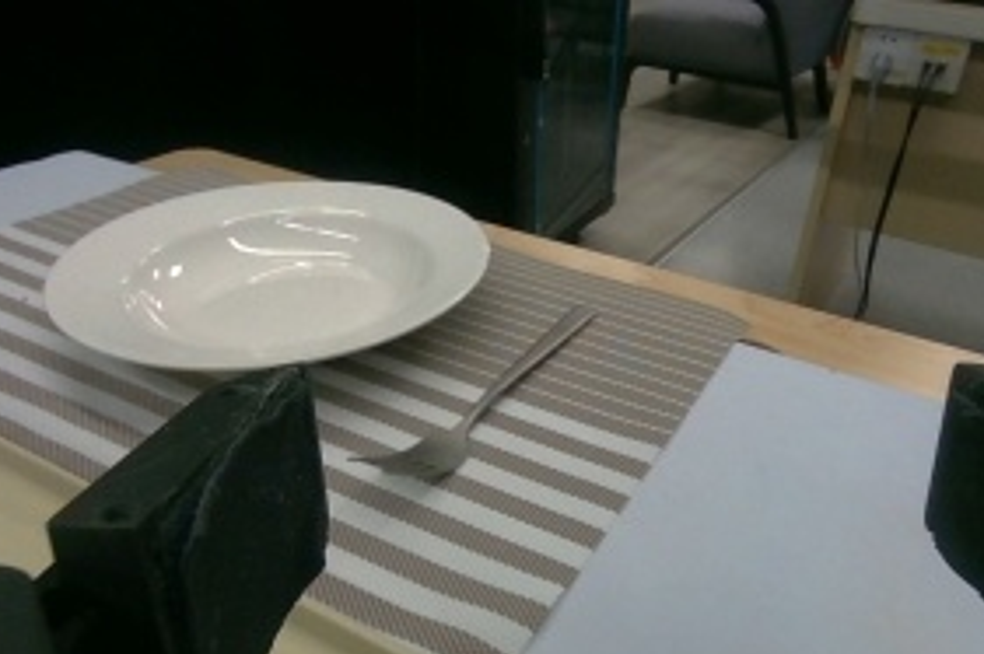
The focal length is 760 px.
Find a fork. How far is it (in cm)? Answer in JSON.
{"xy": [432, 459], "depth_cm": 31.8}
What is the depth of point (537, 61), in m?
1.476
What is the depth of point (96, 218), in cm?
49.8
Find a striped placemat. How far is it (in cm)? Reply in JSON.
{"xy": [456, 554], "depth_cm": 27.8}
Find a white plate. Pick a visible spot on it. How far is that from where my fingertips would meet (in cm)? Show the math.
Where the fingertips would meet: pixel (633, 463), depth: about 11.2 cm
White plate: pixel (260, 274), depth: about 42.9 cm
Ahead = object depth - fingertip depth = 42.9 - 11.2 = 31.7 cm
Right of the fingertips: about -18.5 cm
Down from the fingertips: about -8.8 cm
Distance = sqrt(ahead^2 + right^2 + down^2) = sqrt(31.7^2 + (-18.5)^2 + (-8.8)^2) = 37.7 cm
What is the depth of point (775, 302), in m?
0.496
